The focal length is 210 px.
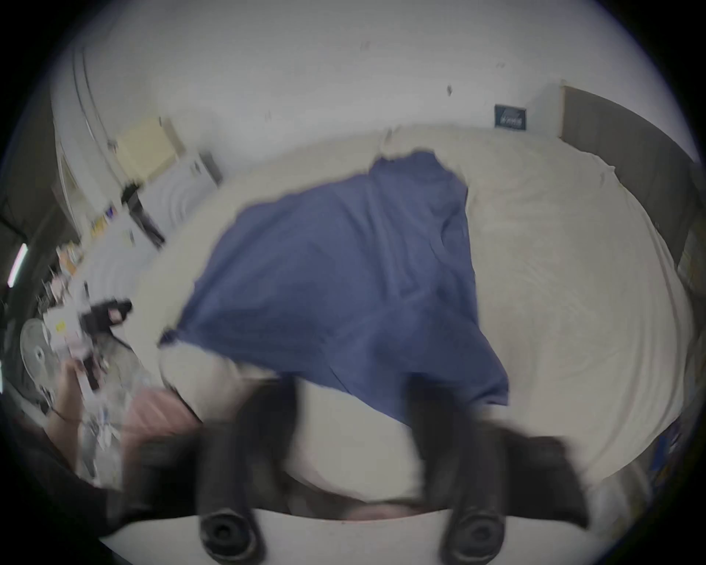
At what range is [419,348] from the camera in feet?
0.632

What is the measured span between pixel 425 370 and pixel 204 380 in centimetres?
35.1

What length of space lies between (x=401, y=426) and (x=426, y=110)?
1160mm

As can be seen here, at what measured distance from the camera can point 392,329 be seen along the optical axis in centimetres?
21.6

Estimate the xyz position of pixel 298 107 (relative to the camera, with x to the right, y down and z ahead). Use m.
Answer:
(-0.292, -0.946, 0.844)

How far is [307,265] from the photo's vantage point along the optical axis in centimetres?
35.1

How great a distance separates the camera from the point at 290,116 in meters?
0.891

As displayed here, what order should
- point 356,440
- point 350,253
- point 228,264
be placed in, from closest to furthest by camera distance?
point 356,440
point 350,253
point 228,264

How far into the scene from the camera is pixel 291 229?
1.399 ft

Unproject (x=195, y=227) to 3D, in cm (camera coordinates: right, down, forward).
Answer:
(-70.1, -24.8, 73.7)

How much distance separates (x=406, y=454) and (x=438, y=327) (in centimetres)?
13.5

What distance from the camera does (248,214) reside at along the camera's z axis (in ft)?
1.796

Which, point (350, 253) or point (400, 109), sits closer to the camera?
point (350, 253)

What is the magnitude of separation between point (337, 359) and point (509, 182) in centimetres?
47.9

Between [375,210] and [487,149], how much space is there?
1.488ft

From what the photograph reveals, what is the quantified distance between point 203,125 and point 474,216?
173.5cm

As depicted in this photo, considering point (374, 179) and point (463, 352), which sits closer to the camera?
point (463, 352)

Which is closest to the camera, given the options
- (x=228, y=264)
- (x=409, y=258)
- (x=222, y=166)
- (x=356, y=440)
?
(x=356, y=440)

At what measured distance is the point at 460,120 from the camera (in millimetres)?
719

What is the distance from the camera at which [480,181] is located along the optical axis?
0.356m

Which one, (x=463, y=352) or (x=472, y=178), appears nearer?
(x=463, y=352)

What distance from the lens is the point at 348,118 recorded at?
0.864 meters

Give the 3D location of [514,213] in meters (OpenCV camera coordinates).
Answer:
(0.285, -0.122, 0.284)
